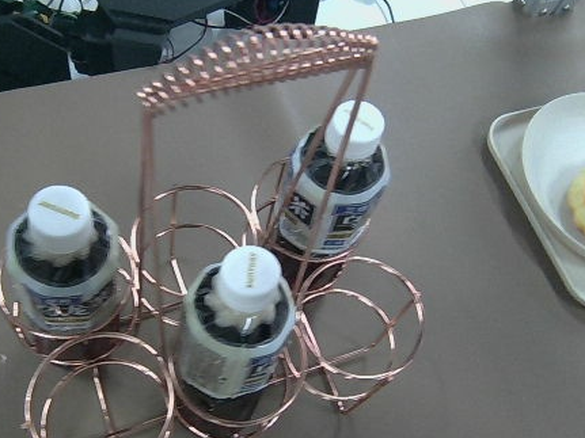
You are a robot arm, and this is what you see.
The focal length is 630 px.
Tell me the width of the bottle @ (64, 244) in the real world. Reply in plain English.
2.3 in
